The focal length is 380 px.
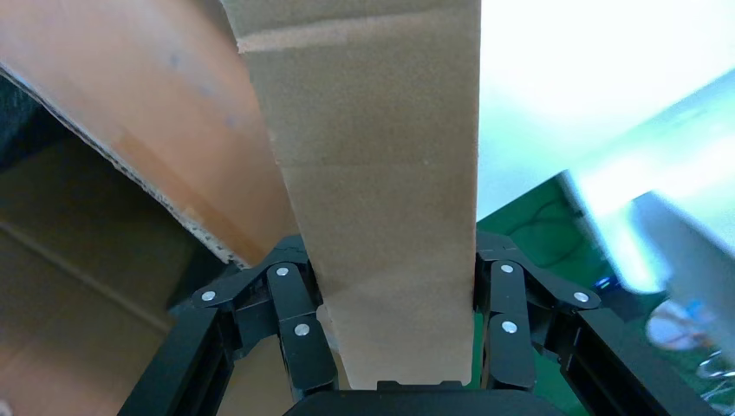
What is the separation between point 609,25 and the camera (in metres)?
0.295

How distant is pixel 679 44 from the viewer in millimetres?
298

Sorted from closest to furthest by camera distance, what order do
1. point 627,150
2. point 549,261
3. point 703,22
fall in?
point 703,22, point 627,150, point 549,261

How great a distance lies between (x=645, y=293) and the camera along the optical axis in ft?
3.297

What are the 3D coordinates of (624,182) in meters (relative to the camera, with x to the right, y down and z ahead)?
(0.541, -0.064, 0.791)

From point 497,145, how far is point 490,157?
0.015 meters

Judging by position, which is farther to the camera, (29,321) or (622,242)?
(622,242)

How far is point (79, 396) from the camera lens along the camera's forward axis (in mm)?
351

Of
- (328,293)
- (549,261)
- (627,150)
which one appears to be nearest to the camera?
(328,293)

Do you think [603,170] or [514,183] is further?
[603,170]

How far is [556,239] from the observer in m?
1.123

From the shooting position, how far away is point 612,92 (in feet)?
1.073

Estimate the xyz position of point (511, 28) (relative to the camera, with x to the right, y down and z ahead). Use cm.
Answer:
(11.4, -14.7, 29.8)

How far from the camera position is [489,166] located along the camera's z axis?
1.264 feet

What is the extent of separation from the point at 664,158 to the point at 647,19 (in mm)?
588

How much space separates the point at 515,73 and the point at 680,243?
0.700 m

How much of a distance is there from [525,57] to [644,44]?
3.60 inches

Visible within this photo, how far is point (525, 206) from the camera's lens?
3.497 ft

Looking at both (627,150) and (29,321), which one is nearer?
(29,321)

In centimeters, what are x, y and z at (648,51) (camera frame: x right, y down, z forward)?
(22.8, -13.1, 30.4)

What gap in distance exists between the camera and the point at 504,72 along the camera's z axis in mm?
324

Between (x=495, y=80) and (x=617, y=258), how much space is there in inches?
32.21

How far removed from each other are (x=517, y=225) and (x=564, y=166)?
77.4 cm
